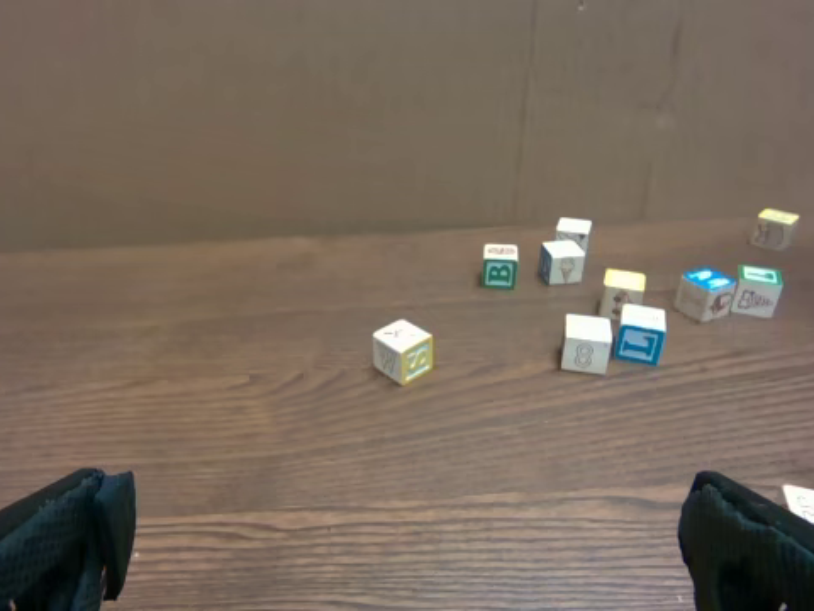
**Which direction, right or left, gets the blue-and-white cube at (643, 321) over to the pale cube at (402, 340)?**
left

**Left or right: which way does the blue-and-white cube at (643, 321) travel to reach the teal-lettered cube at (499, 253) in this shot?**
left

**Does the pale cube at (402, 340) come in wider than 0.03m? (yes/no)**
yes

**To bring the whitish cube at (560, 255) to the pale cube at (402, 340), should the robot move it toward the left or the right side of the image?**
left

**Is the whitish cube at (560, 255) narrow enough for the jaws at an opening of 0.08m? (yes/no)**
yes

